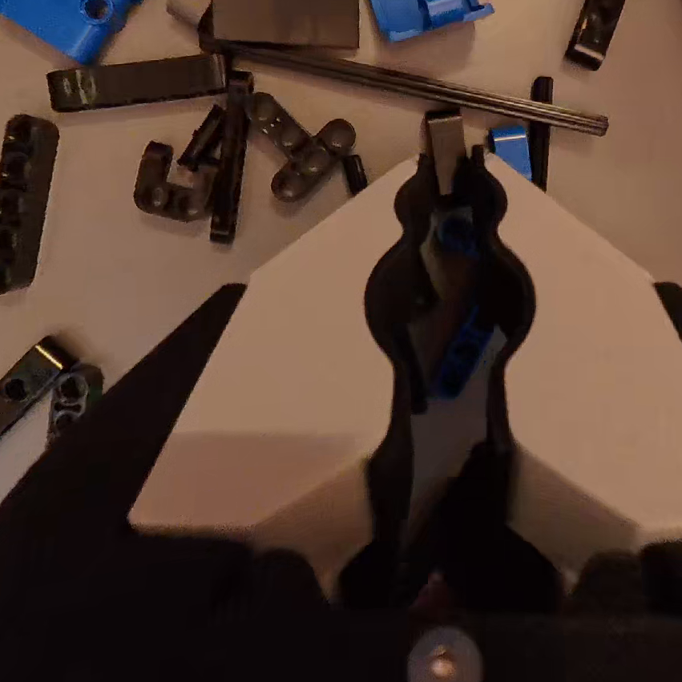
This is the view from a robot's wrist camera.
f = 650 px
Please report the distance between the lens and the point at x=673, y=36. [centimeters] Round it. 14 cm, roughly.
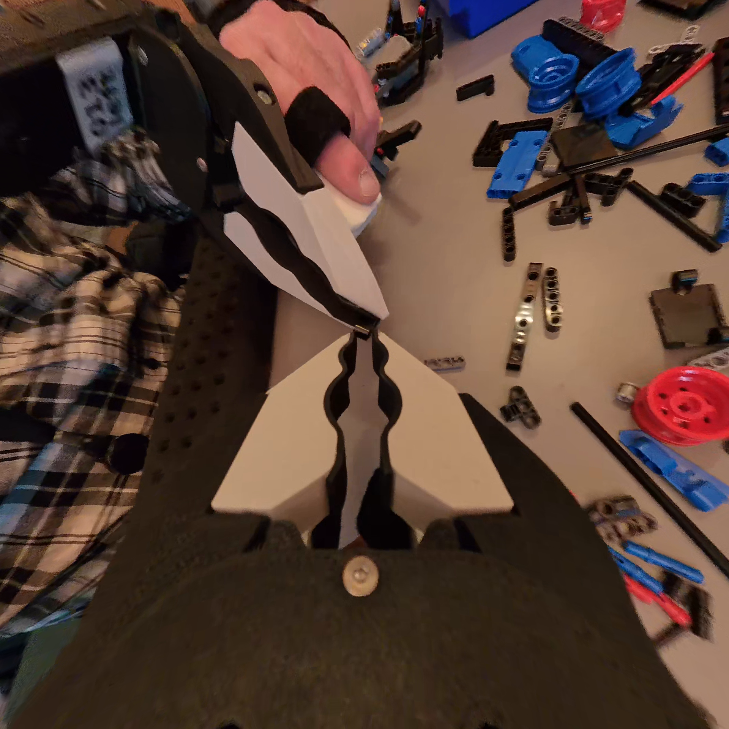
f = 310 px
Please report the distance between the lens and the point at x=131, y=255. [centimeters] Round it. 53 cm, roughly.
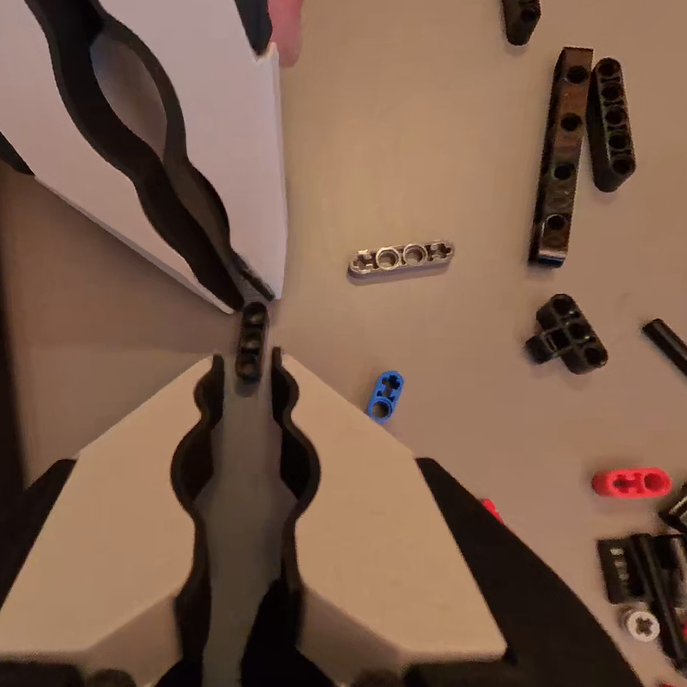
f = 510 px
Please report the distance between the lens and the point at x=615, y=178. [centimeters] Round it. 17 cm, roughly.
